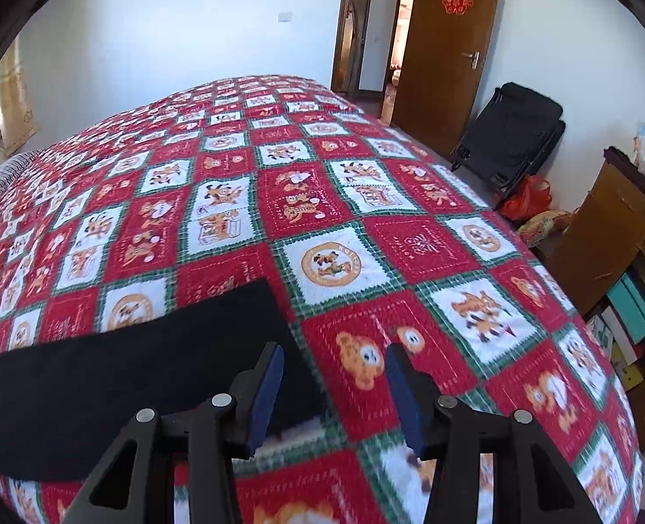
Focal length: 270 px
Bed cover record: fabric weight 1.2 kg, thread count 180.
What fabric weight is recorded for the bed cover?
The recorded fabric weight is 1.2 kg.
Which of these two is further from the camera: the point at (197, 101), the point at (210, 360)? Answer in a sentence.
The more distant is the point at (197, 101).
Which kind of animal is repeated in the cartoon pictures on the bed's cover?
The cover is decorated with cartoon teddy bears.
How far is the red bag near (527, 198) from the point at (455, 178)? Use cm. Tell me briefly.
~124.7 centimetres
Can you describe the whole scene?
A bed with a red checked teddy bear cover fills most of the view, and a plain black cloth lies on it near two dark gripper parts. Behind the bed are pale walls, an open brown door and a black suitcase leaning against the wall. A wooden cabinet and some assorted items stand on the right.
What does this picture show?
It shows a bedroom with a bed under a red, white and green patterned cover, with black gripper parts in the foreground.
